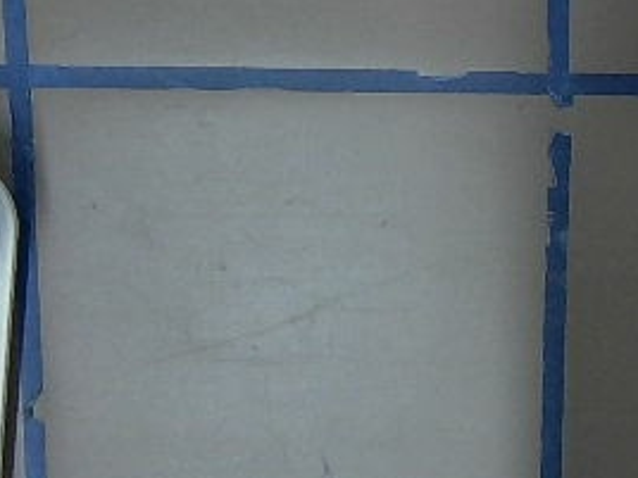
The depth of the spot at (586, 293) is 19.5 inches.
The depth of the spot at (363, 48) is 19.2 inches.
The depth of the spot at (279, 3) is 19.2 inches.
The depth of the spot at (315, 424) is 20.7 inches.
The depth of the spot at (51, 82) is 20.1 inches.
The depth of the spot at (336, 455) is 20.8 inches.
